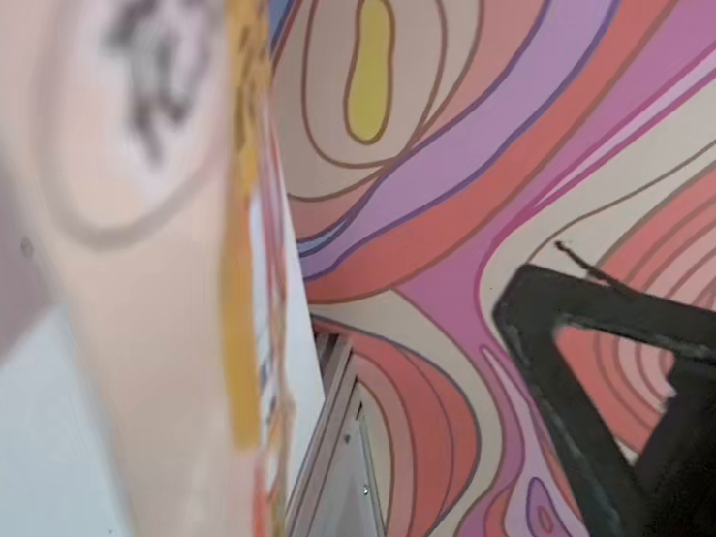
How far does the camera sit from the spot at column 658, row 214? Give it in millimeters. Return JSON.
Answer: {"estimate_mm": 443}
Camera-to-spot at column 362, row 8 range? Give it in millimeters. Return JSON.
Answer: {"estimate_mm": 413}
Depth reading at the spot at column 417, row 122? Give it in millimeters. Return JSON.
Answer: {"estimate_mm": 445}
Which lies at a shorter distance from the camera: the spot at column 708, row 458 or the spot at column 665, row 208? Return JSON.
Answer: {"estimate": "spot at column 708, row 458"}
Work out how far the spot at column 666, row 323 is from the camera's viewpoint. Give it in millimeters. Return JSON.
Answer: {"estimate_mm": 180}
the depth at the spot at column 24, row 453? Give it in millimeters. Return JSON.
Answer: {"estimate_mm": 187}
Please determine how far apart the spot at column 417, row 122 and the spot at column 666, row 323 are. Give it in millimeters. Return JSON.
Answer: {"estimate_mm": 288}
